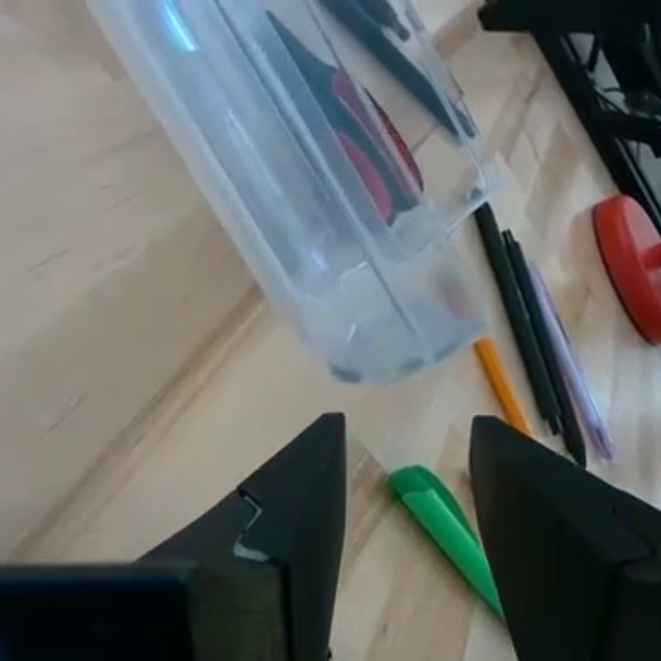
Moving straight along its axis, the tool tip reaches the level of the green pen located at column 452, row 524 after 3.4 inches.
As shown by the wrist cam, the gripper reaches the green pen located at column 452, row 524 in aim by moving down.
The off-center distance of the green pen located at column 452, row 524 from the gripper centerline is 1.0 inches to the right.
